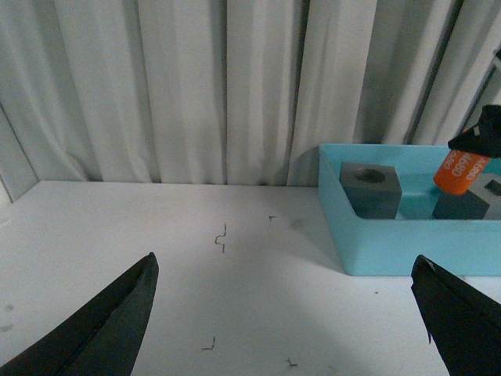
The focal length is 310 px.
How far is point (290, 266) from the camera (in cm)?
44.6
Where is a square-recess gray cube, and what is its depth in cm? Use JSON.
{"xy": [371, 186], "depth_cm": 47.4}
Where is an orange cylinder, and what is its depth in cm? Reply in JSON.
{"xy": [459, 168], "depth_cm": 36.5}
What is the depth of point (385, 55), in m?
0.509
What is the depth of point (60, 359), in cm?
6.0
